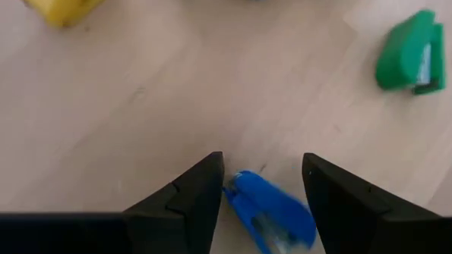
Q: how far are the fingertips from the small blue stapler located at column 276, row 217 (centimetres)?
2.3

